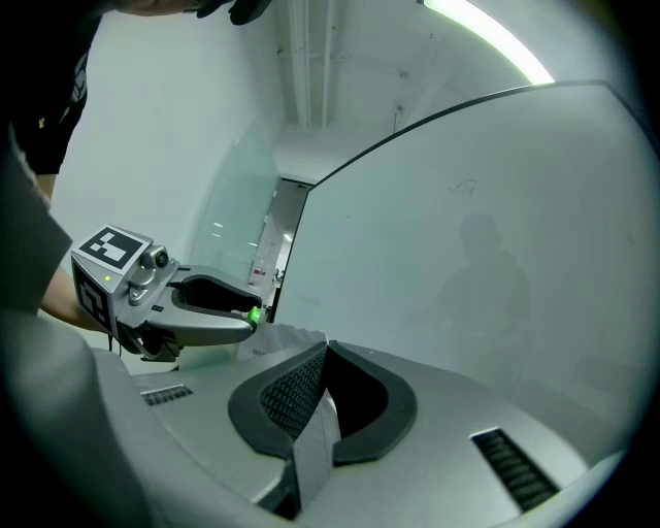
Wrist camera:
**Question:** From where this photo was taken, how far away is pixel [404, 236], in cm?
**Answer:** ~29.1 cm

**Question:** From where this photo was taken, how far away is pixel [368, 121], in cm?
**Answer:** ~183.8 cm

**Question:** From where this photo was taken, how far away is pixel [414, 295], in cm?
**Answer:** ~24.5 cm

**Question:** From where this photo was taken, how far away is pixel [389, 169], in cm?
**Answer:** ~37.3 cm

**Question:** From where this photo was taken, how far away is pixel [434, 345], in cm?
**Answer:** ~19.2 cm

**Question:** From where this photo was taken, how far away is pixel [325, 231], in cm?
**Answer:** ~55.4 cm

